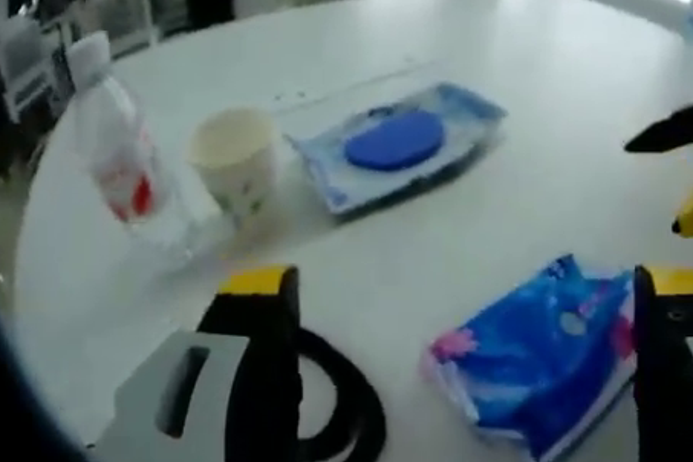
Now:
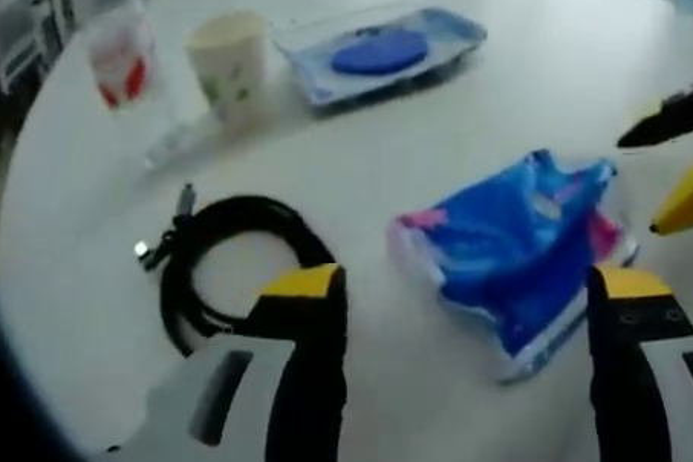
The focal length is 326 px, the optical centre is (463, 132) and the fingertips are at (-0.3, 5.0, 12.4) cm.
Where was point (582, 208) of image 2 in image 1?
[606, 323]
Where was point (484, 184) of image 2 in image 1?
[510, 300]
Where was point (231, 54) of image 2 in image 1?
[241, 171]
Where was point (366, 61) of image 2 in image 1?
[381, 156]
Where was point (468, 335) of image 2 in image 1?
[501, 455]
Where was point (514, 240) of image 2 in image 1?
[542, 363]
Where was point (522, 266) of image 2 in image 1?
[551, 390]
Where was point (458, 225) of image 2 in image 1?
[487, 351]
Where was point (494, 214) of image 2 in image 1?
[522, 335]
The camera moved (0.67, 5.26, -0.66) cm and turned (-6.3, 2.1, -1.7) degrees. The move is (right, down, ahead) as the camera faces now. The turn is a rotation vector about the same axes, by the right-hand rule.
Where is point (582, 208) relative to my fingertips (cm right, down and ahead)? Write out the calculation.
Same point in image 1: (606, 323)
Lens distortion: too large to triangulate
Estimated depth ≈ 17.8 cm
Right of the camera ≈ 6.9 cm
Down from the camera ≈ 4.4 cm
Offset = (right, down, depth) − fingertips = (6.9, 4.4, 17.8) − (-0.3, 5.0, 12.4) = (7.2, -0.6, 5.4) cm
Between the fingers? no
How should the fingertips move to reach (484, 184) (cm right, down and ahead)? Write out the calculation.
Same point in image 1: (510, 300)
Lens distortion: too large to triangulate
Estimated depth ≈ 20.0 cm
Right of the camera = (x − centre x) × depth ÷ focal length = (484 − 463) × 20.0 ÷ 326 = 1.3 cm
Down from the camera = (y − centre y) × depth ÷ focal length = (184 − 132) × 20.0 ÷ 326 = 3.2 cm
Offset = (right, down, depth) − fingertips = (1.3, 3.2, 20.0) − (-0.3, 5.0, 12.4) = (1.6, -1.8, 7.6) cm
Between the fingers? no
